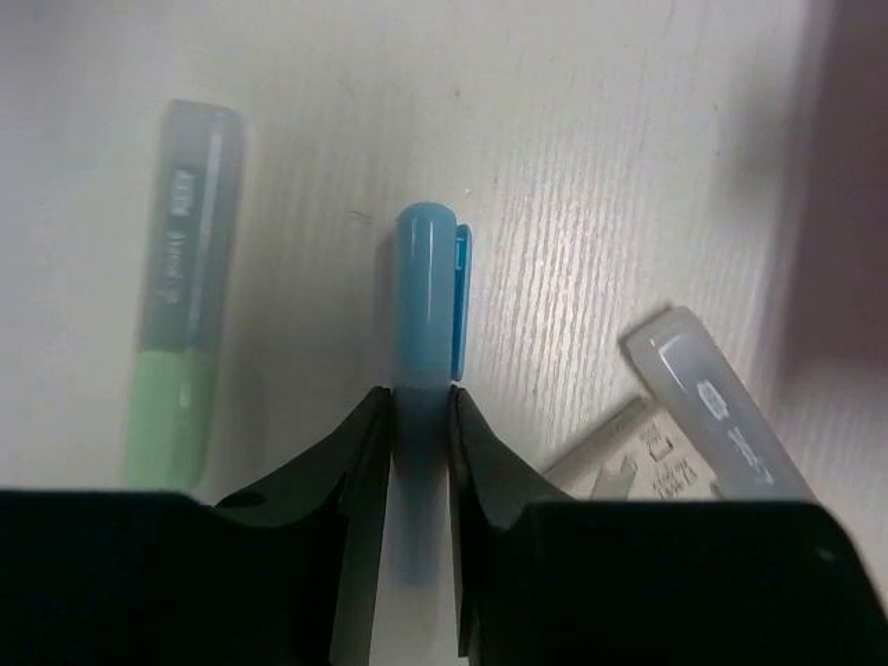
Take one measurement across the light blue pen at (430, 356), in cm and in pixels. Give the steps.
True size ~ 10.7 cm
Endpoints: (426, 580), (434, 205)
Size in pixels = sqrt((434 - 426)**2 + (580 - 205)**2) = 375 px
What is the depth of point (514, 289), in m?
0.173
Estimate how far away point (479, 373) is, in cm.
17.5
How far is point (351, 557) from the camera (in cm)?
7.1
